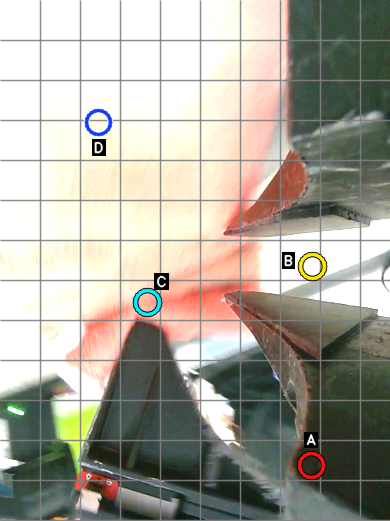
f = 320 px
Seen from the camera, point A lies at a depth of 38 mm.
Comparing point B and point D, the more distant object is point B.
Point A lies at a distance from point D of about 88 mm.
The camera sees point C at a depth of 181 mm.
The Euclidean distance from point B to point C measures 204 mm.
